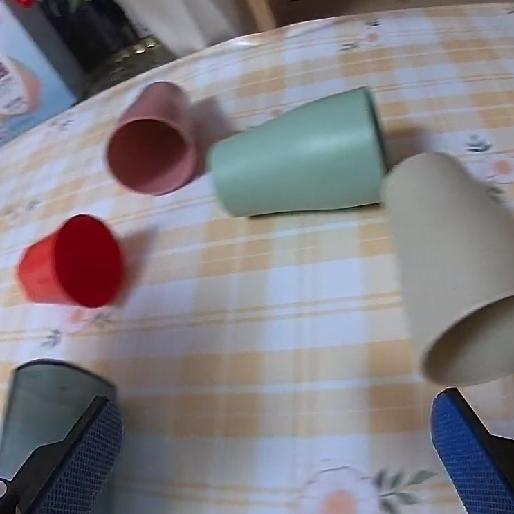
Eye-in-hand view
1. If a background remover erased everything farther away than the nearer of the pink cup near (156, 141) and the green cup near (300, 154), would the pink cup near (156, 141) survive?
No
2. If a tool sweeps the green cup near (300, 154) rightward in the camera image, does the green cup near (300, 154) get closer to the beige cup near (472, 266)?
Yes
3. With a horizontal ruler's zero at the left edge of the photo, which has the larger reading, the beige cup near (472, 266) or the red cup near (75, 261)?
The beige cup
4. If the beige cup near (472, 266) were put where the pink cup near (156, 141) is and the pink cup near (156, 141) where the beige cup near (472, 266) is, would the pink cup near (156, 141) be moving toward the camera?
Yes
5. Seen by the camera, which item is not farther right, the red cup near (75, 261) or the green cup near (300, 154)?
The red cup
